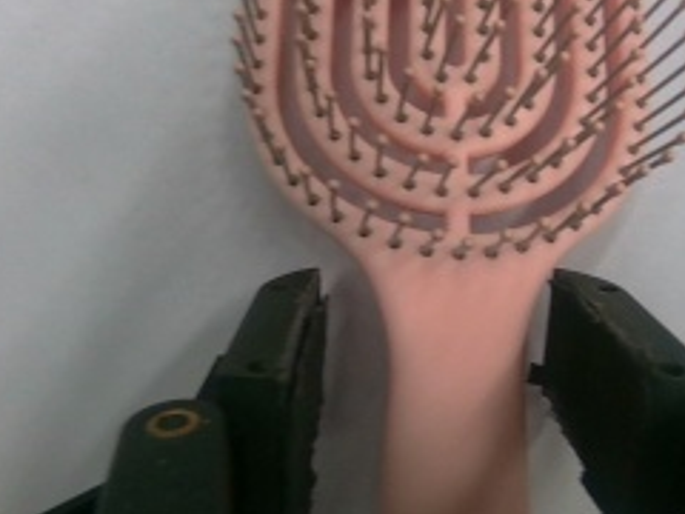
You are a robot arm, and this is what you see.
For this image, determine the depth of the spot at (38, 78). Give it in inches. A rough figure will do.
Looks like 5 inches.
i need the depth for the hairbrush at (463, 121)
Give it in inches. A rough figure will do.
Roughly 3 inches from the viewpoint.
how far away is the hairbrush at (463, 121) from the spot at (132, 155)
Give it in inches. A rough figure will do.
They're about 3 inches apart.
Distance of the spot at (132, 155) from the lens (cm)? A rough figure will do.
Its depth is about 12 centimeters.
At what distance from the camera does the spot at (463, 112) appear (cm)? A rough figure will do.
Close to 9 centimeters.
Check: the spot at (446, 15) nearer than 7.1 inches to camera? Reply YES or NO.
YES
